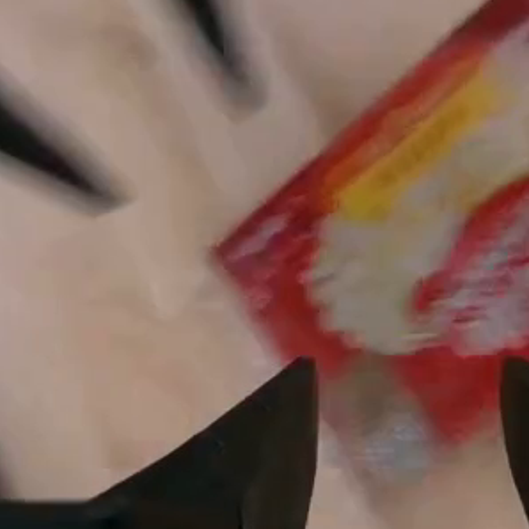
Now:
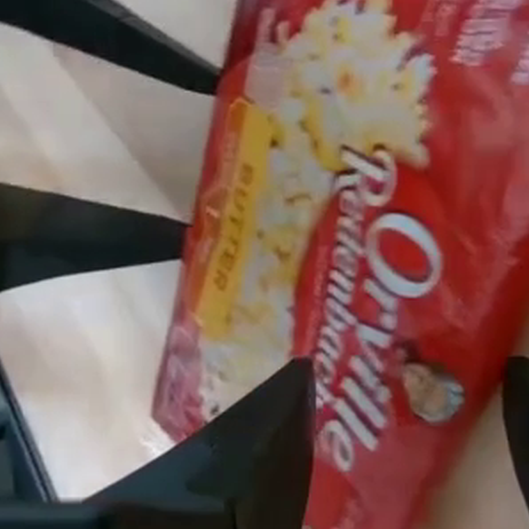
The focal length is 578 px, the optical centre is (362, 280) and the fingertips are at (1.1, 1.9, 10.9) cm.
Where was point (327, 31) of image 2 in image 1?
out of view
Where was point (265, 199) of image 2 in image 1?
[467, 142]
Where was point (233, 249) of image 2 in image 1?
[414, 162]
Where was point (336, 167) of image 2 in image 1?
out of view
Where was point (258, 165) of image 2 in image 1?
[473, 114]
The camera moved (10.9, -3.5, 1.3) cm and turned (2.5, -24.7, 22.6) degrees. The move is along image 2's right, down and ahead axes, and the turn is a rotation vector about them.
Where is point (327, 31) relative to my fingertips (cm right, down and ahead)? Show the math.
Same point in image 1: out of view, so can't triangulate
Estimated depth ≈ 11.9 cm
Right of the camera = (x - centre x) * depth / focal length = (327 - 362) * 11.9 / 578 = -0.7 cm
Down from the camera = (y - centre y) * depth / focal length = (31 - 280) * 11.9 / 578 = -5.1 cm
Offset = (right, down, depth) - fingertips = (-0.7, -5.1, 11.9) - (1.1, 1.9, 10.9) = (-1.8, -7.0, 1.0) cm
Between the fingers? no
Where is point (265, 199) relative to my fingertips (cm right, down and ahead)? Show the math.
Same point in image 1: (467, 142)
Lens distortion: small
Without the rotation = (467, 142) rotated by (-2.5, 24.7, -22.6) degrees = (682, 59)
Shift in x = 682 - 265 = 417 px
Pixels from centre = 682 - 362 = 320 px
Depth = (focal length * move right - pixels from centre * move ahead) / shift = (578 * 10.9 - 320 * 1.3) / 417 = (6300.2 - 416) / 417 = 5884.2 / 417 = 14.1 cm
Right of the camera = (x - centre x) * depth / focal length = (265 - 362) * 14.1 / 578 = -2.4 cm
Down from the camera = (y - centre y) * depth / focal length = (199 - 280) * 14.1 / 578 = -2.0 cm
Offset = (right, down, depth) - fingertips = (-2.4, -2.0, 14.1) - (1.1, 1.9, 10.9) = (-3.5, -3.9, 3.2) cm
Between the fingers? no
